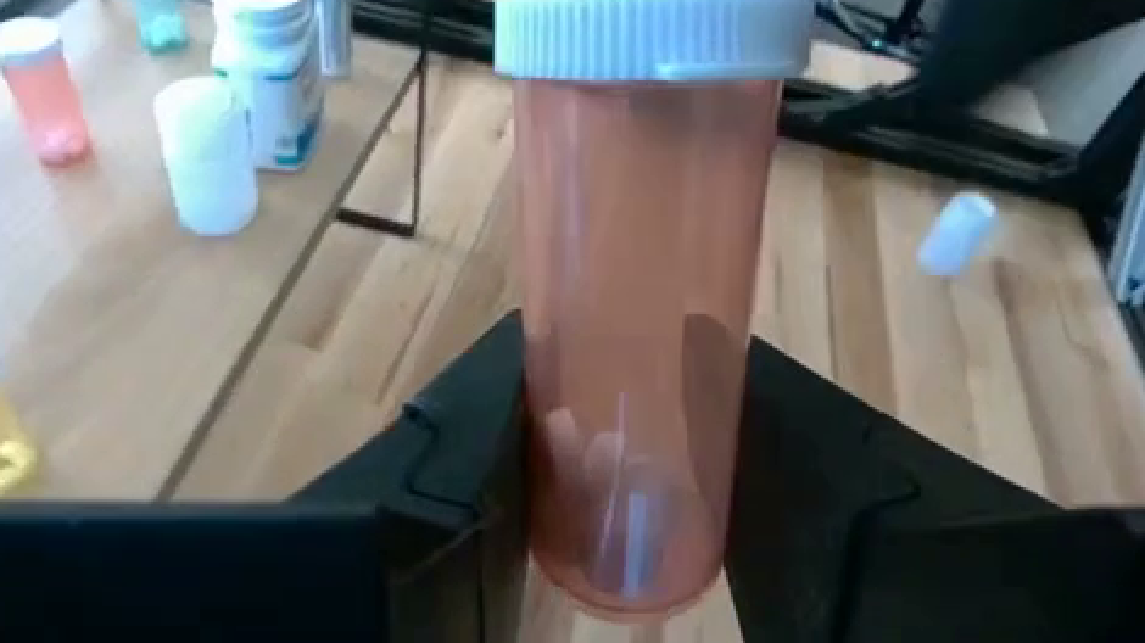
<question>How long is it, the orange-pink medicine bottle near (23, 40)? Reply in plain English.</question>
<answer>In the real world, the longest dimension of the orange-pink medicine bottle near (23, 40) is about 6.4 cm.</answer>
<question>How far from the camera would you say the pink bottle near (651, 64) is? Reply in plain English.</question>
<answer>The distance from the camera to the pink bottle near (651, 64) is 6.7 cm.</answer>
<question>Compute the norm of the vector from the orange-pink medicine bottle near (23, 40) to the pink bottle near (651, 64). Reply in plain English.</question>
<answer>The orange-pink medicine bottle near (23, 40) and the pink bottle near (651, 64) are 34.3 cm apart.</answer>
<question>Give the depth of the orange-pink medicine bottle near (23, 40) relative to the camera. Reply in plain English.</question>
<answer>The orange-pink medicine bottle near (23, 40) lies at roughly 31.8 cm from the camera.</answer>
